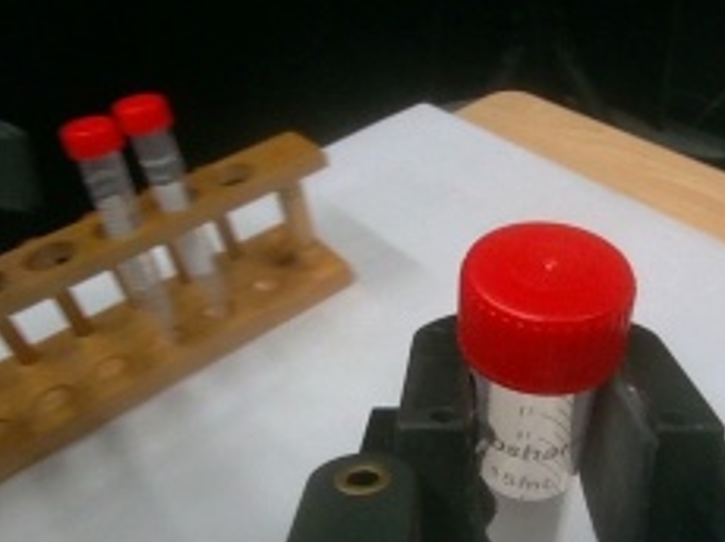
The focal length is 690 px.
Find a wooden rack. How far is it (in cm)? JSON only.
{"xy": [20, 408], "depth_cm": 33.0}
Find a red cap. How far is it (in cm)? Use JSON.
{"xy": [543, 278], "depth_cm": 6.8}
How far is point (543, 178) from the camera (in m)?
0.471
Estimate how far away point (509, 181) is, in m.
0.472
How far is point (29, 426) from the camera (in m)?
0.322
